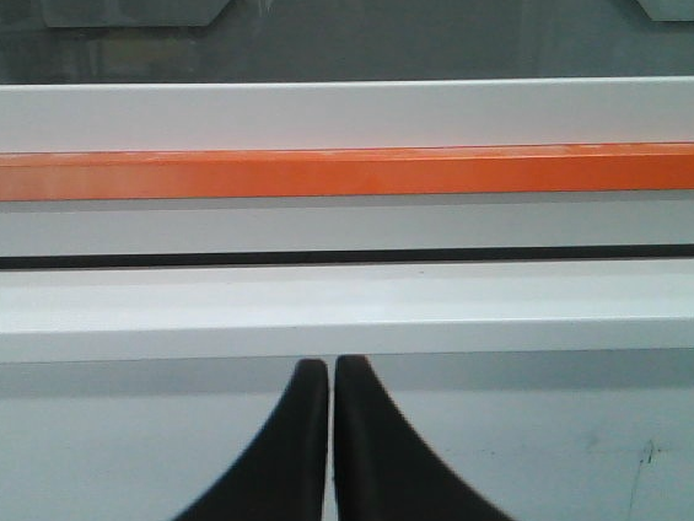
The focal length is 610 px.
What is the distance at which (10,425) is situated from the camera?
0.345 m

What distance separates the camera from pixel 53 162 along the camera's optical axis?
1.055ft

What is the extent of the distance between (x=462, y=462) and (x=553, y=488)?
6.6cm

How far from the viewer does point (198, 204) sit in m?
0.338

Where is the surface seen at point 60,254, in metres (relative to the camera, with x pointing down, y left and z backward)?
(-0.003, 0.164, -0.344)

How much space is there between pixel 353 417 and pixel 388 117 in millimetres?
249

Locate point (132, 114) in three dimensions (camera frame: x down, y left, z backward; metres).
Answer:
(-0.077, 0.114, -0.318)

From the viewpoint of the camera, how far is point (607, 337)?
321 millimetres

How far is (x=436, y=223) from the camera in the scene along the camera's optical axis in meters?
0.347

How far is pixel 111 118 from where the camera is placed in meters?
0.319

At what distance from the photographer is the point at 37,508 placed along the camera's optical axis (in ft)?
1.229

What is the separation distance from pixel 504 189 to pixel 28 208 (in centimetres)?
26.3

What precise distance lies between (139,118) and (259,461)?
27.8 centimetres

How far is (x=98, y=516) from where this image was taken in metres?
0.378

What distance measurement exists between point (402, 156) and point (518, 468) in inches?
7.91

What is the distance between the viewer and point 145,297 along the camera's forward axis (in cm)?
32.8

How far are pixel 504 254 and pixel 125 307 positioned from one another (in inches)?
8.33

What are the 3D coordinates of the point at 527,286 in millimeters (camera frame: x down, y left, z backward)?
(14, -98, -335)
